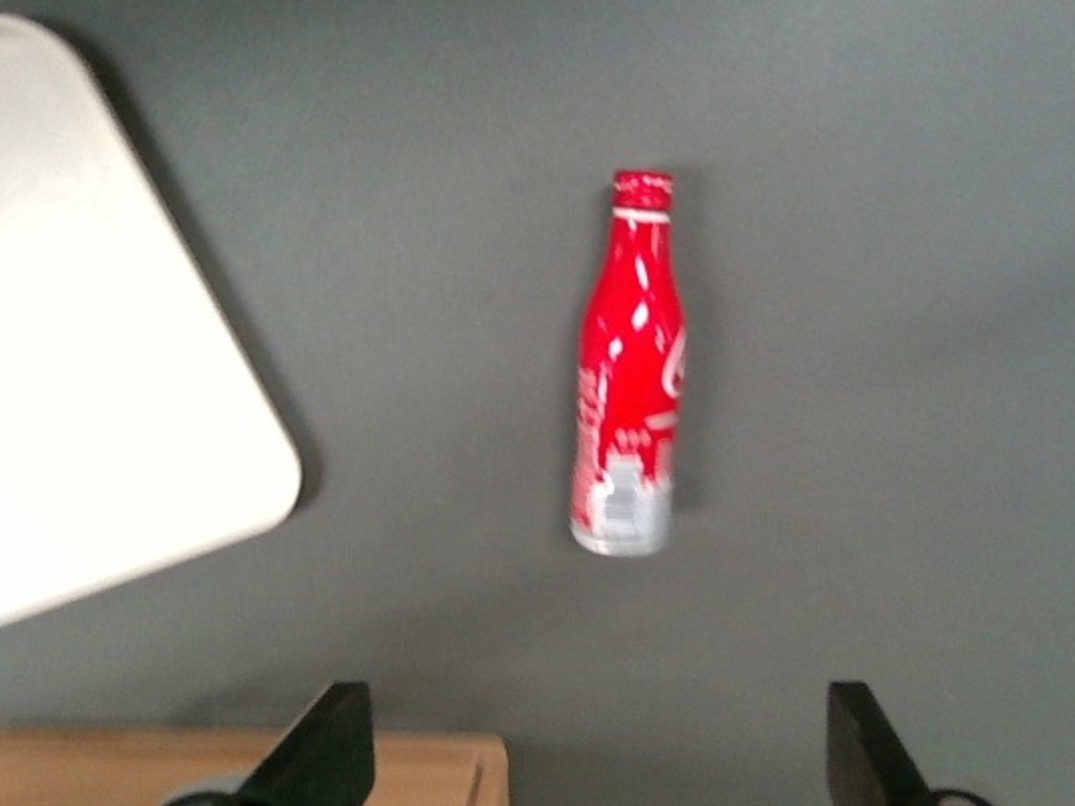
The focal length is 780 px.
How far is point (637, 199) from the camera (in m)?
0.352
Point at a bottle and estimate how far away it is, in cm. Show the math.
Pixel: (633, 328)
Edges: (621, 556), (641, 170)
Apparent span = √((641 - 621)² + (556 - 170)²) = 387 px
Real span ≈ 18.6 cm
Distance from the camera = focal length × real span / apparent span = 780 × 18.6 / 387 = 37.5 cm
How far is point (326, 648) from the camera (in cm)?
45.2
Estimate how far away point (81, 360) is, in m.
0.394
